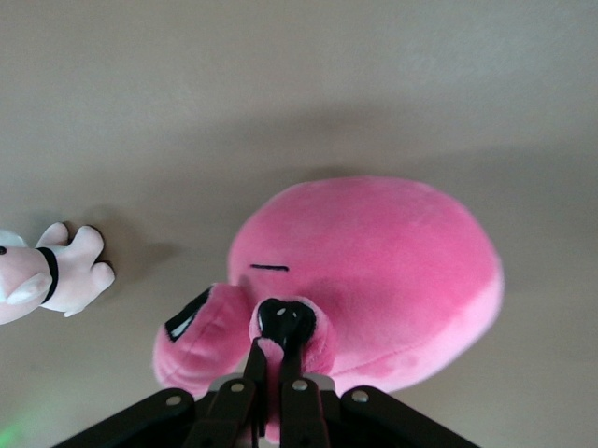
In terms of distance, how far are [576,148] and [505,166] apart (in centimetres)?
6.1

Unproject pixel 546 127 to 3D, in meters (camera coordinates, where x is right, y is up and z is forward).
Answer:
(0.226, 0.091, 0.330)

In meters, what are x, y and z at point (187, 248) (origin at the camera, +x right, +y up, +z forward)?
(-0.150, -0.031, 0.476)

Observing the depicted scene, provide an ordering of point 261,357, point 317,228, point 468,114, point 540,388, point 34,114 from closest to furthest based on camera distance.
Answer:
1. point 261,357
2. point 317,228
3. point 468,114
4. point 540,388
5. point 34,114

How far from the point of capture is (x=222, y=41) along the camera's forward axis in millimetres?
374

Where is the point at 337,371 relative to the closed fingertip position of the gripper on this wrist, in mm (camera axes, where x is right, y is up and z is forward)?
(28, -10, 10)

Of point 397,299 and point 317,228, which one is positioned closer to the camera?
point 397,299

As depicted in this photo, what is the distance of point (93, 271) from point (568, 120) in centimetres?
58.0

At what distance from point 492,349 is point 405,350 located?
30.7 cm

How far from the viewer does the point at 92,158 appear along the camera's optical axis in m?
0.464

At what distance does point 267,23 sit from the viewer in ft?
1.172

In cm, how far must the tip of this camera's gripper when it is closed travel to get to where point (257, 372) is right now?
3.6

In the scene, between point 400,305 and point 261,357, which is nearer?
point 261,357

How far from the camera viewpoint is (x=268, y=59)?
1.208 ft

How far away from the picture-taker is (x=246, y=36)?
0.366 meters

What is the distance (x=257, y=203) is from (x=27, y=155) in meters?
0.334

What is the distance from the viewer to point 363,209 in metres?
0.257

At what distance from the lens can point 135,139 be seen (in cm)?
43.9

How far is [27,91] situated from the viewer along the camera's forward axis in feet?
1.486

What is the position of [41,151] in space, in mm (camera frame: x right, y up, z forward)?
(-348, 99, 480)

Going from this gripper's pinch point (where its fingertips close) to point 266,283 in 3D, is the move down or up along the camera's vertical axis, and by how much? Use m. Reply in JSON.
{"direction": "up", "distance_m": 0.028}

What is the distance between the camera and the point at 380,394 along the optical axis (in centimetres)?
11.0

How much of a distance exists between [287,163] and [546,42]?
261 millimetres

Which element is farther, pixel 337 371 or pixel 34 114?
pixel 34 114

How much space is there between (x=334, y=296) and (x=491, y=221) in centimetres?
26.1

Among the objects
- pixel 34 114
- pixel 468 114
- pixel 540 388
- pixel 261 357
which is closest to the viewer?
pixel 261 357

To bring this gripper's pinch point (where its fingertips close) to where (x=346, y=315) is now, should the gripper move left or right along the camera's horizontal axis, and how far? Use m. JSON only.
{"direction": "right", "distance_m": 0.033}
